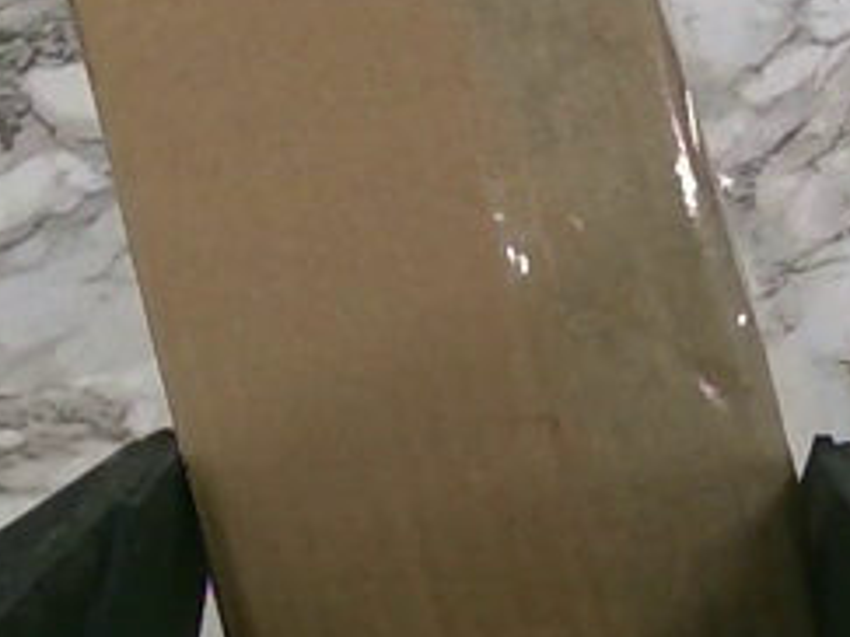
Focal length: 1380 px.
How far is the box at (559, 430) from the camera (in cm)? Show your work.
Actual size: about 5.8 cm
Endpoints: (209, 522), (767, 376)
Apparent size = sqrt((767 - 209)^2 + (522 - 376)^2) = 577 px
Distance = focal length * actual size / apparent size = 1380 * 5.8 / 577 = 13.9 cm
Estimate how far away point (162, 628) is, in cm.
12.5
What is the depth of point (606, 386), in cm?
13.8
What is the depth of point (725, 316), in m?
0.141
